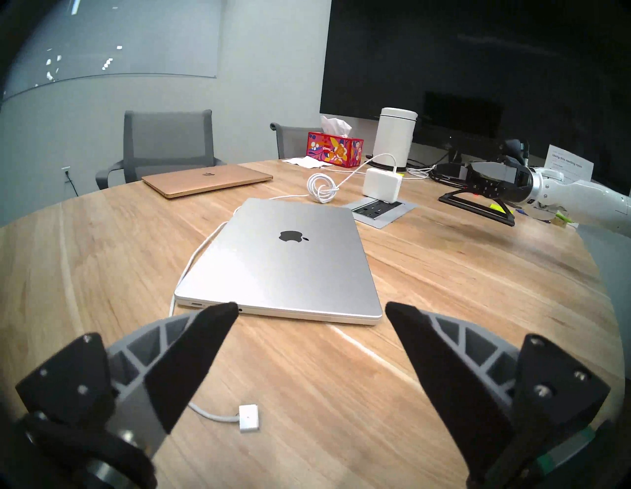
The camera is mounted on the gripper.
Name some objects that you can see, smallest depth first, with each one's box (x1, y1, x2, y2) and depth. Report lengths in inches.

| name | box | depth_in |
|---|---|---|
| silver laptop | [175, 198, 382, 325] | 12.4 |
| rose gold laptop | [142, 165, 273, 198] | 21.5 |
| white charging cable | [169, 153, 397, 422] | 22.7 |
| white power adapter | [363, 168, 402, 203] | 24.3 |
| red tissue box | [306, 132, 364, 167] | 39.1 |
| white cylindrical canister | [373, 107, 418, 171] | 39.5 |
| white charging cable | [323, 165, 436, 180] | 42.7 |
| gray mesh chair | [96, 110, 225, 190] | 44.0 |
| gray mesh chair | [270, 123, 322, 159] | 44.4 |

